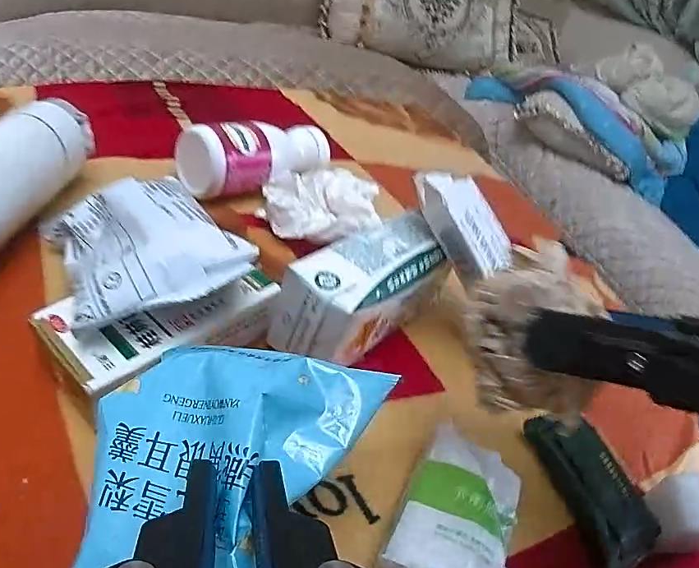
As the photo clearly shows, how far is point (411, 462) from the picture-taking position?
212 mm

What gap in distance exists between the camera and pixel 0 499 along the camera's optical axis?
137mm

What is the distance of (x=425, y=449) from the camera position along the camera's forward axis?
22.0cm

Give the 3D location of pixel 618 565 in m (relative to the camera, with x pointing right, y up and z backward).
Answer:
(0.134, -0.119, -0.185)

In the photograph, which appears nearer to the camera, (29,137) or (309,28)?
(29,137)

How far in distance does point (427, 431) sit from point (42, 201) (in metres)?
0.24

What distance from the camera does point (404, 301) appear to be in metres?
0.24

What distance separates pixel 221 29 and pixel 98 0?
406 mm

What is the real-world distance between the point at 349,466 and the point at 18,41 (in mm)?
1120

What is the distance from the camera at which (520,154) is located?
1.24 m

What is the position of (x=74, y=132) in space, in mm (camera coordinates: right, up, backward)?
(-161, 99, -267)

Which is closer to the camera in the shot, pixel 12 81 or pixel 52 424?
pixel 52 424

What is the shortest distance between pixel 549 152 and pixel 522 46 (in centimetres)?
79.3

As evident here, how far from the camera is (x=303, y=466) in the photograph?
0.432 feet

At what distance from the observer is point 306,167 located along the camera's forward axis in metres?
0.35

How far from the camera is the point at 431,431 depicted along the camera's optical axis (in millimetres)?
230

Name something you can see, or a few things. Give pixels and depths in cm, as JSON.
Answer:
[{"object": "dark green bar", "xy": [592, 494], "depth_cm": 20.9}, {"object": "blue pouch", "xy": [231, 445], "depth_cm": 12.7}]
